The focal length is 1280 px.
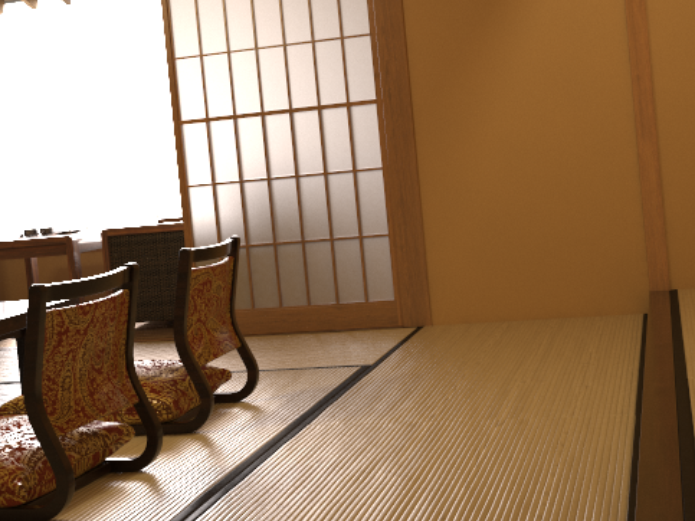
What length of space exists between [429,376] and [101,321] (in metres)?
1.56

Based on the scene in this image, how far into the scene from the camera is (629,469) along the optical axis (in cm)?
295

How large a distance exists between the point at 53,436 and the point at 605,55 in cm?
325

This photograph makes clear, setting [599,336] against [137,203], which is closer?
[599,336]

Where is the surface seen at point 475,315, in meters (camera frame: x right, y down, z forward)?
(0.55, 0.24, 5.57)

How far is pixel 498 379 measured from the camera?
4208 mm

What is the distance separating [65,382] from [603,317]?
2.97 metres

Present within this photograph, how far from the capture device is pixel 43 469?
3.00 m

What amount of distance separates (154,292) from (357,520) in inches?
146

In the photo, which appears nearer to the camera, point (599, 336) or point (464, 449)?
point (464, 449)

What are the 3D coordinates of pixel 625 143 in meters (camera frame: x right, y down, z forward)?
(1.15, -0.49, 5.36)

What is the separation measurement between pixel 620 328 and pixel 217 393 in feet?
5.65

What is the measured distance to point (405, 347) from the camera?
16.6 feet

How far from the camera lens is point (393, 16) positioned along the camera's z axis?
18.1 feet

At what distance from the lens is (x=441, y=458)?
3.20 metres

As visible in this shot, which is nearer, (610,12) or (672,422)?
(672,422)

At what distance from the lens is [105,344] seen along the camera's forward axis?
10.3 feet

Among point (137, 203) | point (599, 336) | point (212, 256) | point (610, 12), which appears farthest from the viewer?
point (137, 203)

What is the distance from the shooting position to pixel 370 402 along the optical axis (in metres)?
4.00

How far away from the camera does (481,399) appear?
3.90m

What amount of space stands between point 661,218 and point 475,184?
775 mm

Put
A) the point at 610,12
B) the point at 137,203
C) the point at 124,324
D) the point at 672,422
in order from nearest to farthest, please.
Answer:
1. the point at 672,422
2. the point at 124,324
3. the point at 610,12
4. the point at 137,203

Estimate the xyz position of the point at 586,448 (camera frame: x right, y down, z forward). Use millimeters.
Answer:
(581, 457, 3179)
